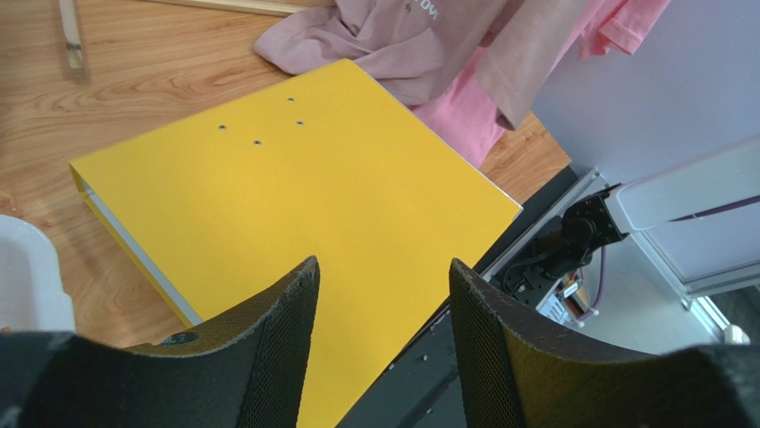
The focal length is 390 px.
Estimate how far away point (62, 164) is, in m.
0.36
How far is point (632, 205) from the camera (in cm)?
45.2
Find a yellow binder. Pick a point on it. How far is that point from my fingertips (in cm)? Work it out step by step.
Where the fingertips would meet: at (383, 267), depth ≈ 14.9 cm
Yellow binder: at (313, 178), depth ≈ 36.3 cm
Ahead = object depth − fingertip depth = 36.3 − 14.9 = 21.4 cm
Right of the fingertips ≈ -6.7 cm
Down from the fingertips ≈ -5.6 cm
Total distance = √(ahead² + right² + down²) = √(21.4² + (-6.7)² + (-5.6)²) = 23.1 cm
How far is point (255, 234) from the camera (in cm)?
31.3
